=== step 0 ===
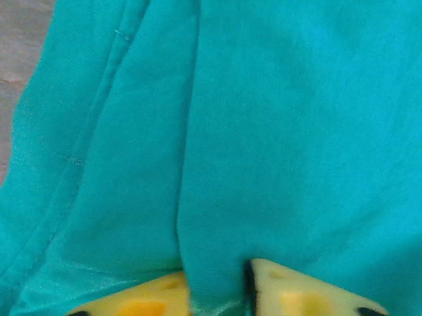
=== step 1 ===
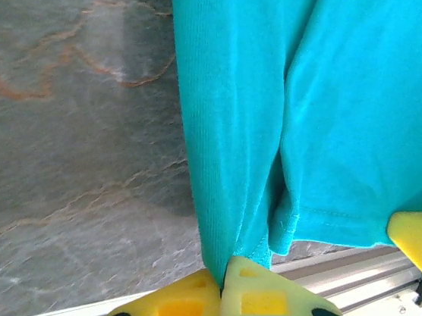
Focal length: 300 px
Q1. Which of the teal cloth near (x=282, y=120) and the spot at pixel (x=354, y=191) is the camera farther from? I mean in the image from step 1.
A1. the spot at pixel (x=354, y=191)

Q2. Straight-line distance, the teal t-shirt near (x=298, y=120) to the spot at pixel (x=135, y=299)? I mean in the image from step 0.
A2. 2.6 inches

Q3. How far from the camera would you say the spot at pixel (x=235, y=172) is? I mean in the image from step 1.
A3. 4.8 inches

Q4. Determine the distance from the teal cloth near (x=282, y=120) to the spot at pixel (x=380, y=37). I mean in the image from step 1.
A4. 2.7 inches

